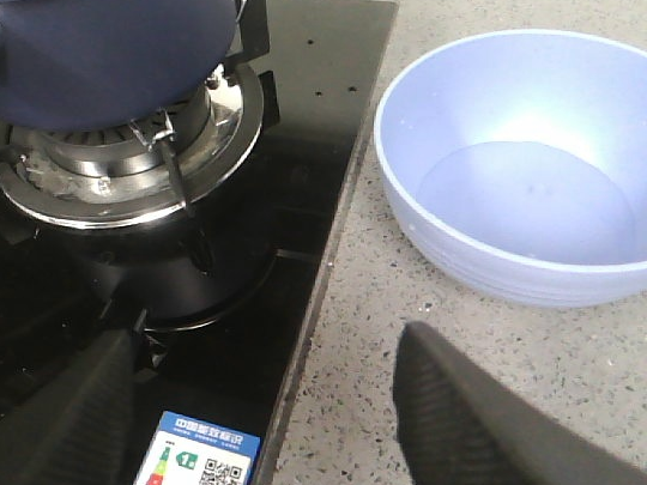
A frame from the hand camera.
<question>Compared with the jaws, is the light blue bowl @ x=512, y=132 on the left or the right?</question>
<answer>right</answer>
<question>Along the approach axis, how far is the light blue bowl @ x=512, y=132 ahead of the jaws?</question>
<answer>~22 centimetres</answer>
